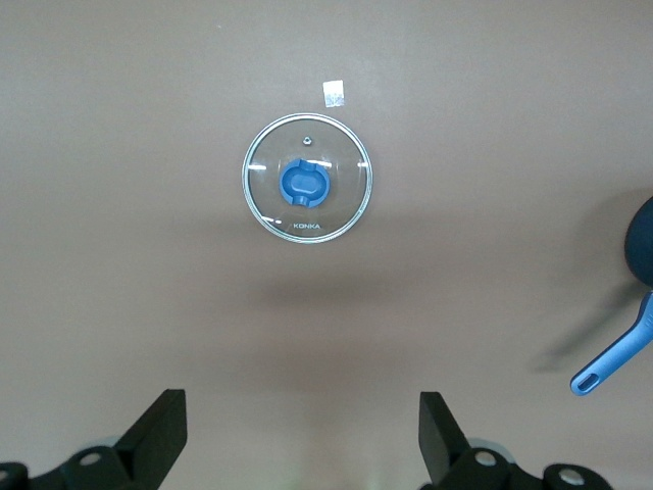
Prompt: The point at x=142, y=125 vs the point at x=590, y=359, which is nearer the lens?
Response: the point at x=142, y=125

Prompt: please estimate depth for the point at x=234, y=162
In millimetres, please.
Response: 522 millimetres

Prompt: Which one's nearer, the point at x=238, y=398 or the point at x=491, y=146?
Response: the point at x=491, y=146

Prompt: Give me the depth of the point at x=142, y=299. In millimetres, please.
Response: 575 millimetres

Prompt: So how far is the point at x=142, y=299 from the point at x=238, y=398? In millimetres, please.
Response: 213 millimetres

